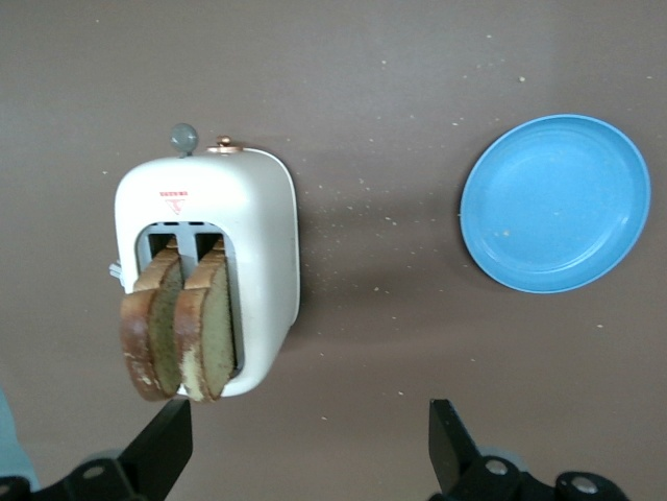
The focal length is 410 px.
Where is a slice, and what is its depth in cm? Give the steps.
Location: (202, 317)
Edge pixels: (197, 266), (210, 400)
Size in the image = sqrt((210 - 197)^2 + (400 - 266)^2) = 135 px
Physical size ≈ 10.2 cm
Distance = focal length * physical size / size in the image = 410 * 10.2 / 135 = 31.0 cm
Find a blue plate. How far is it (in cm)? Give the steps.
Location: (554, 204)
Edge pixels: (555, 115), (555, 291)
Size in the image = 291 - 115 = 176 px
Physical size ≈ 19.8 cm
Distance = focal length * physical size / size in the image = 410 * 19.8 / 176 = 46.1 cm
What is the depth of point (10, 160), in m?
0.495
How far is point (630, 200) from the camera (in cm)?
44.1
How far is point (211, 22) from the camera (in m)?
0.437
